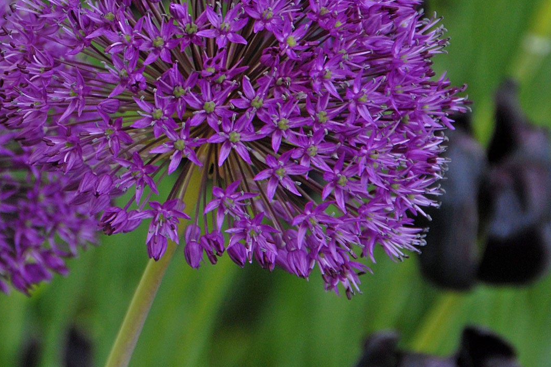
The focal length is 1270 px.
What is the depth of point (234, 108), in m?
0.311
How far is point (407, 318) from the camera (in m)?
0.576
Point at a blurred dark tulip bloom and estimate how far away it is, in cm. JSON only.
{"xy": [457, 215], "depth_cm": 42.0}
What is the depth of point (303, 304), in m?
0.550
